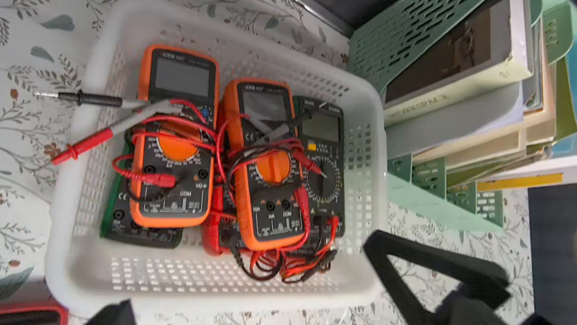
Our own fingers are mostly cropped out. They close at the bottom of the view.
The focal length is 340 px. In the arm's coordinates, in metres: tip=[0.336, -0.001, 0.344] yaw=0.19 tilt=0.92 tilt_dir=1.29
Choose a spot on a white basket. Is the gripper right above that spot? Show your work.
White basket: pixel (99, 271)
Spot straight below the gripper: (137, 269)
Gap right in the image: about -0.033 m
Gap up in the image: about 0.000 m
Image right, in the arm's axes = (cos(yaw), sin(yaw)) = (cos(0.19), sin(0.19)) = (0.982, 0.189)
Image up, in the arm's axes = (-sin(yaw), cos(yaw)) = (-0.189, 0.982)
Move = gap right * image right + gap up * image up = -0.033 * (0.982, 0.189) + 0.000 * (-0.189, 0.982) = (-0.032, -0.006) m
New position = tip + move = (0.336, -0.001) + (-0.032, -0.006) = (0.304, -0.007) m
Length of the move = sqrt((-0.032)^2 + (-0.006)^2) = 0.033 m
Lined up (within 0.02 m)? 0.033 >= 0.02, so no
